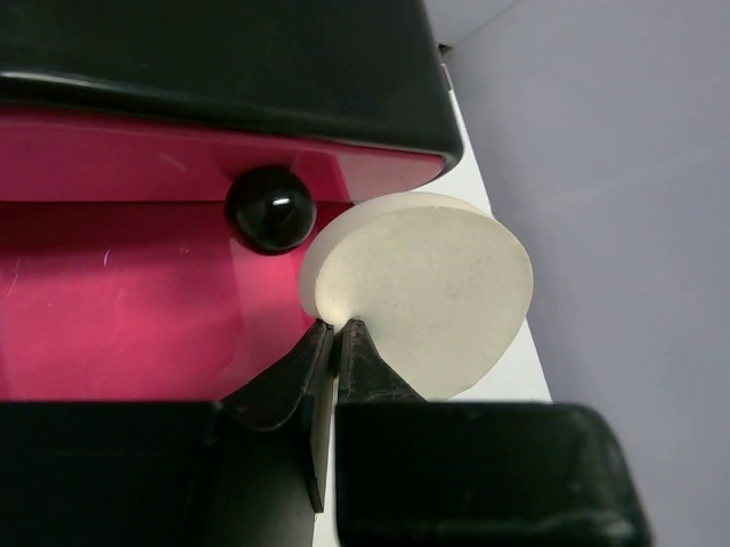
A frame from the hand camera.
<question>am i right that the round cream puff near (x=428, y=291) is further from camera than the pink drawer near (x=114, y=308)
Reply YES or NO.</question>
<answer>NO.</answer>
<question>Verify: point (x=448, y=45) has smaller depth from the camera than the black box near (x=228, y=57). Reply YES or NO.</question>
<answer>NO.</answer>
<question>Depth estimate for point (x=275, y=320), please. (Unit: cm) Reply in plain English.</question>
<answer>Measured from the camera, point (x=275, y=320) is 23.9cm away.</answer>
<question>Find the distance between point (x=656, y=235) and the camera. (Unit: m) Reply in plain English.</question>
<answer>The distance from the camera to point (x=656, y=235) is 0.481m.</answer>
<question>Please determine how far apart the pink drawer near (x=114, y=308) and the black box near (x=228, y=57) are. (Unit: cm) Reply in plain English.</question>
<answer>The segment joining the pink drawer near (x=114, y=308) and the black box near (x=228, y=57) has a length of 12.3cm.</answer>
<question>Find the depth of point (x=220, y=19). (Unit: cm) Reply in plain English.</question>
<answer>Measured from the camera, point (x=220, y=19) is 11.6cm away.</answer>
